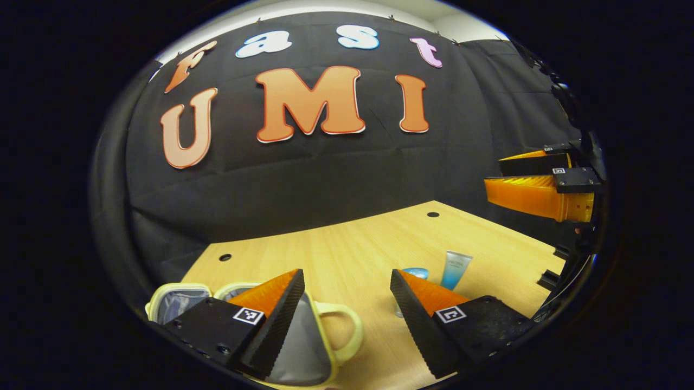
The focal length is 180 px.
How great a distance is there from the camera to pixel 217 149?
0.472 meters

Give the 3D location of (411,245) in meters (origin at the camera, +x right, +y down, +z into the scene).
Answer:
(0.215, 0.175, 0.528)

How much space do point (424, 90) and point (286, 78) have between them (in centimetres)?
61.1

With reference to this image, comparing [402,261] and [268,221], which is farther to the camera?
[268,221]

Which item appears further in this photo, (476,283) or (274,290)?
(476,283)

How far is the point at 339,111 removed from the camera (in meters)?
0.554

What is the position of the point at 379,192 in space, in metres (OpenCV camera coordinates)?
(0.143, -0.030, 0.745)

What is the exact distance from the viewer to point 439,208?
30.59 inches

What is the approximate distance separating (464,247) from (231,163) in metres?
0.860

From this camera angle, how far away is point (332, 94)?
519 mm

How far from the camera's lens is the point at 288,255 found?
20.80 inches

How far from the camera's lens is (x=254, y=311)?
6.4 cm

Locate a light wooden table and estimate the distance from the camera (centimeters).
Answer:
(352, 254), 52.2 centimeters

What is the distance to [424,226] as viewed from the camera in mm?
633

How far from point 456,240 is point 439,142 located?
1.841ft

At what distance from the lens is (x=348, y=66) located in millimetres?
483

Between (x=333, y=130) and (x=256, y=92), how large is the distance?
1.106 feet

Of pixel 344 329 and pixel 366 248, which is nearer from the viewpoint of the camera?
pixel 344 329
